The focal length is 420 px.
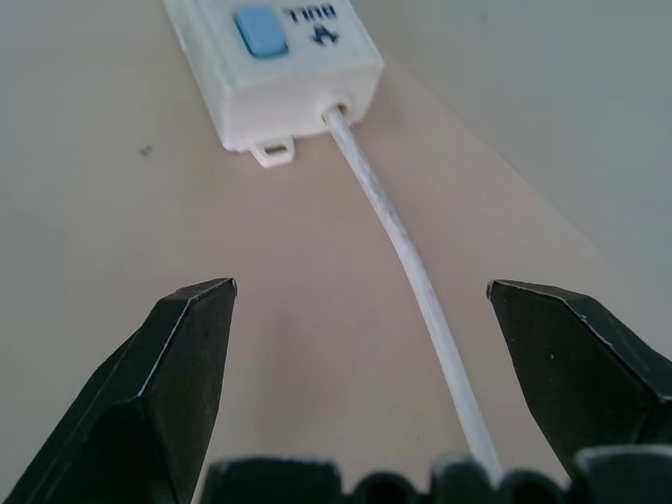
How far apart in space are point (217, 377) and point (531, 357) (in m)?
0.065

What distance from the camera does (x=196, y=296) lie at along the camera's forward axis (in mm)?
80

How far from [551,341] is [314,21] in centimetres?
13.6

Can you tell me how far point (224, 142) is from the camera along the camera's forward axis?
0.523 feet

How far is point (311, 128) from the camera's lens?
16.9 centimetres

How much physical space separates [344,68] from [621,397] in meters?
0.132

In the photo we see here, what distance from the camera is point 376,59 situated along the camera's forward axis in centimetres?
15.6

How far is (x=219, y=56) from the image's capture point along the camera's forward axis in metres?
0.141

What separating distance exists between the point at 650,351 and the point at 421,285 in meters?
0.082

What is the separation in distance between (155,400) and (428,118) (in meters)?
0.181

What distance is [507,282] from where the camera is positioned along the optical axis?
3.81 inches

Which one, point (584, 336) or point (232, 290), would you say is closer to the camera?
point (584, 336)

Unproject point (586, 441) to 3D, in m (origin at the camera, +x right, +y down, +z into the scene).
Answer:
(0.043, 0.032, 0.069)

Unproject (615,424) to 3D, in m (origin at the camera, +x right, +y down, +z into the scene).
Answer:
(0.044, 0.027, 0.063)

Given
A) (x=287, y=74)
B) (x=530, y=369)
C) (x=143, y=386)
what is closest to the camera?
(x=143, y=386)

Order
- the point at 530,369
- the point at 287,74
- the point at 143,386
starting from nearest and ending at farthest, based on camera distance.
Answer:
the point at 143,386
the point at 530,369
the point at 287,74

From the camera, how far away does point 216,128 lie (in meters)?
0.163

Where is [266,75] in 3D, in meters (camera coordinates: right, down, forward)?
(-0.022, -0.060, 0.140)

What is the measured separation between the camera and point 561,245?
0.635 ft

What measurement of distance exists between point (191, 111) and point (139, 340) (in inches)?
5.36

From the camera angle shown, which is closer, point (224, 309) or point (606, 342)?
point (606, 342)

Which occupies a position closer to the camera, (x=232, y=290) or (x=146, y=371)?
(x=146, y=371)

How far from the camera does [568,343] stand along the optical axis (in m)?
0.072
